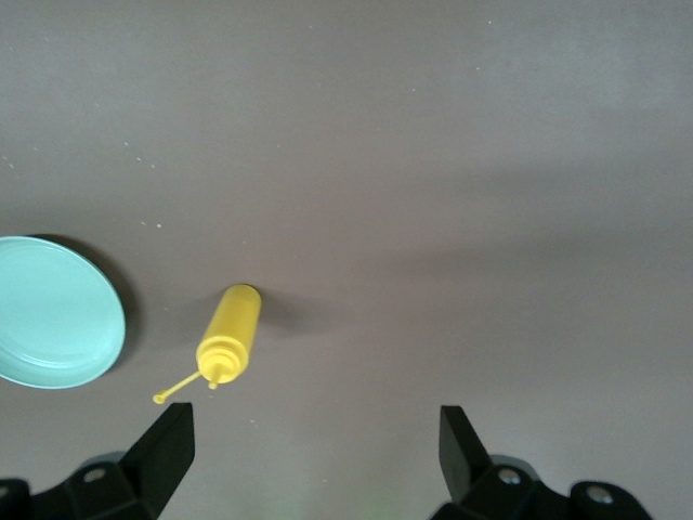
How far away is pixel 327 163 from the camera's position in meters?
0.478

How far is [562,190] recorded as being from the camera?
503 mm

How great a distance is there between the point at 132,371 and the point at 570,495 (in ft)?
1.876

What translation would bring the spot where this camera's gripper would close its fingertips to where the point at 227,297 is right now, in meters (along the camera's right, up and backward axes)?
(-0.130, 0.018, -0.322)

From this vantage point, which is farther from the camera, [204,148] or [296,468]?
[296,468]

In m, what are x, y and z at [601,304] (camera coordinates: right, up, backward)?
(0.338, -0.058, -0.556)

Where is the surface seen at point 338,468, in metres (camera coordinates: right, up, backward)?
(-0.016, -0.309, -0.624)

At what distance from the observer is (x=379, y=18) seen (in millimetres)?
433

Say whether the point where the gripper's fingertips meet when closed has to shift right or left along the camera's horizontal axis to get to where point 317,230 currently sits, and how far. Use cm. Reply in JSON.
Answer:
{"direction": "left", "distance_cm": 2.7}

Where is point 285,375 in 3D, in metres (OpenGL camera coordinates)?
(-0.086, -0.154, -0.566)

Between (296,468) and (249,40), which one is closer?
(249,40)

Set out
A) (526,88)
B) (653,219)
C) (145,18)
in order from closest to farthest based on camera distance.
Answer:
(145,18) < (526,88) < (653,219)

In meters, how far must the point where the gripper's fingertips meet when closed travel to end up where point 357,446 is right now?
0.496

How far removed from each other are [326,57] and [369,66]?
0.154 feet

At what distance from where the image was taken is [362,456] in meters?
0.618

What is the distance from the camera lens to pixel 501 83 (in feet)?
1.510

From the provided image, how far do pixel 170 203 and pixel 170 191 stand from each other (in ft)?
0.046

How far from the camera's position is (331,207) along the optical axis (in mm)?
495

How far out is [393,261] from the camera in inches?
20.46

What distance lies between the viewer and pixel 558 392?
0.599 m

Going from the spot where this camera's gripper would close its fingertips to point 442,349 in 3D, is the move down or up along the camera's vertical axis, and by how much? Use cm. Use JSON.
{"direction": "down", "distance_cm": 5.9}

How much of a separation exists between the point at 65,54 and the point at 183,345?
1.149 ft

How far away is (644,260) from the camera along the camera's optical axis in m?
0.539

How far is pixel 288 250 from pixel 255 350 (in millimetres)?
146

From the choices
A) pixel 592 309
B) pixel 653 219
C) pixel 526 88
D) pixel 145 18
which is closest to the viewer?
pixel 145 18

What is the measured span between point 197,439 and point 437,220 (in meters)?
0.451

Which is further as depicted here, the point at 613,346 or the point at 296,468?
the point at 296,468
